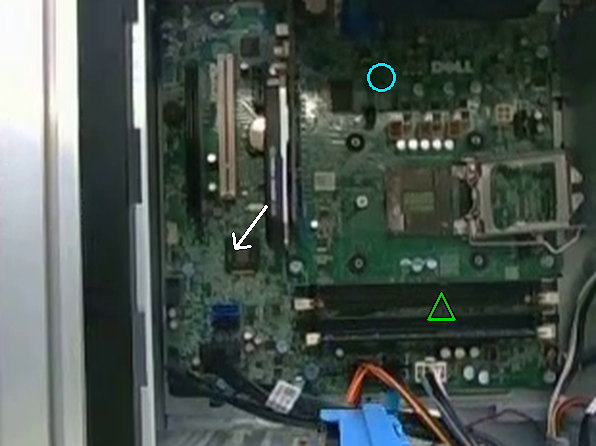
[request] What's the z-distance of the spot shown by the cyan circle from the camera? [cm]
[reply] 48.7 cm.
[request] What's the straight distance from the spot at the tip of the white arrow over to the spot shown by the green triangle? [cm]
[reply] 13.1 cm.
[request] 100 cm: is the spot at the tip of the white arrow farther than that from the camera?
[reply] No.
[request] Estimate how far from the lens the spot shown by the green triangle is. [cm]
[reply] 46.2 cm.
